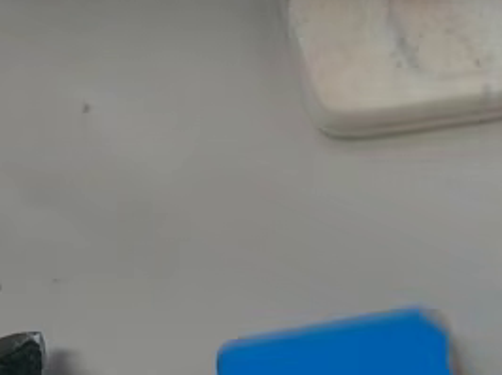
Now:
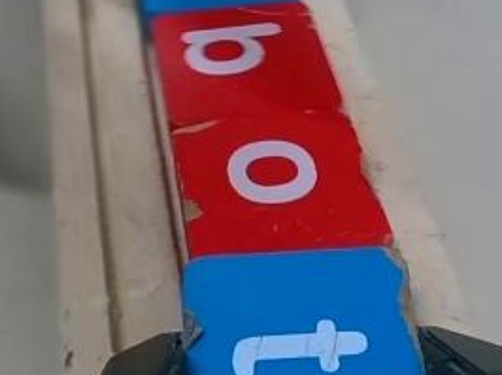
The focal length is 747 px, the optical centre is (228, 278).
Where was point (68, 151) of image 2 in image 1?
out of view
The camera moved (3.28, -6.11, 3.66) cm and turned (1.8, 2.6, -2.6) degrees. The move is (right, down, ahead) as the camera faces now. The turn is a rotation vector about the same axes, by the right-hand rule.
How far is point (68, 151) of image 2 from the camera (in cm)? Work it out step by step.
Same point in image 1: out of view, so can't triangulate
Estimated depth ≈ 12.3 cm
